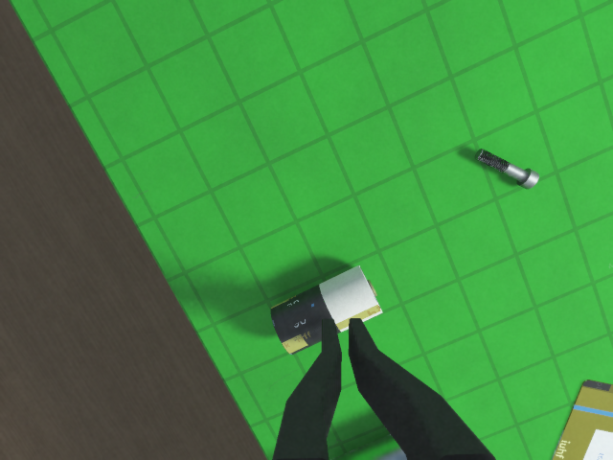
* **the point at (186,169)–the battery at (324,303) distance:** 95 millimetres
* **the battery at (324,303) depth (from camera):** 187 millimetres
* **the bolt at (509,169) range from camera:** 191 millimetres
